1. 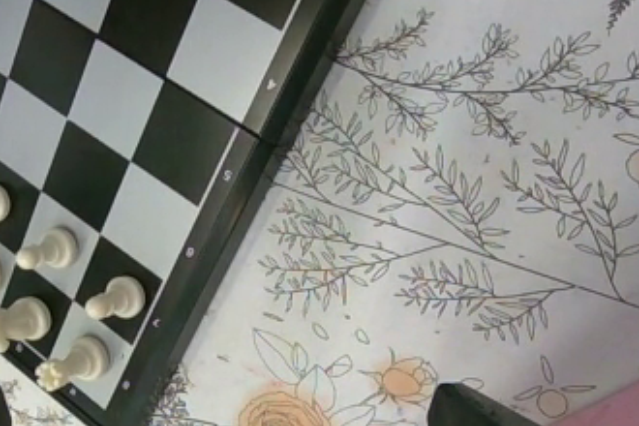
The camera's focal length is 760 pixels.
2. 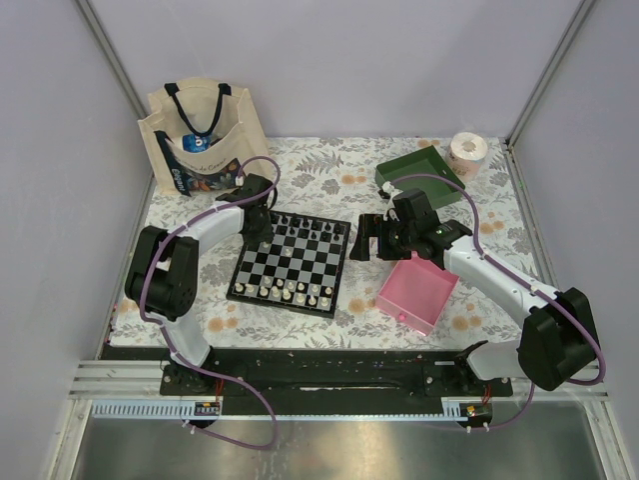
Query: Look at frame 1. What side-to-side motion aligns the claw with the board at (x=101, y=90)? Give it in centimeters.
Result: Roughly 4 centimetres to the left for the board at (x=101, y=90).
